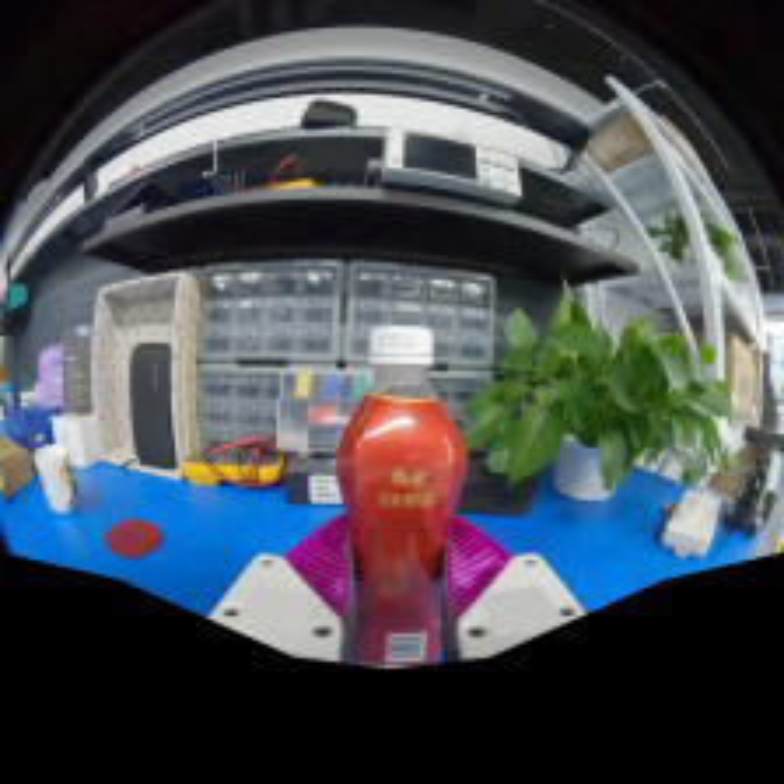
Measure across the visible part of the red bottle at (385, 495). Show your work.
Actual size ≈ 3.9 cm
Edge pixels: (344, 495), (456, 495)
Apparent size = 456 − 344 = 112 px
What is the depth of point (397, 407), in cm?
10.1
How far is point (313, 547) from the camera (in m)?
0.101
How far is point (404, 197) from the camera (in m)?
0.386
